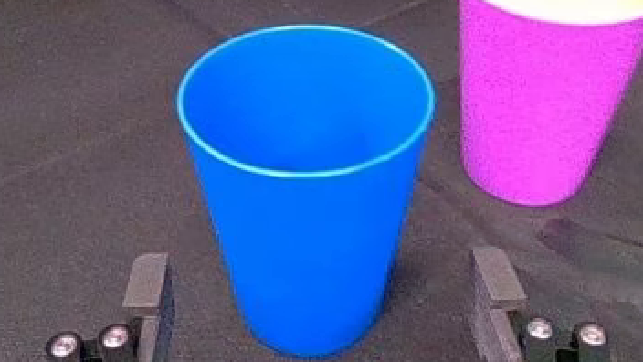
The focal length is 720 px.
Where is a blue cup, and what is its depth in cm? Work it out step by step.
Position in the image: (305, 119)
Edges: (282, 28), (374, 319)
Span in pixels = sqrt((374 - 282)**2 + (319 - 28)**2) = 305 px
True span ~ 8.9 cm
Depth = focal length * true span / span in pixels = 720 * 8.9 / 305 = 21.0 cm
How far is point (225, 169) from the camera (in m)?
0.16
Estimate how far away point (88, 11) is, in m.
0.39
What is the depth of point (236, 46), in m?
0.20
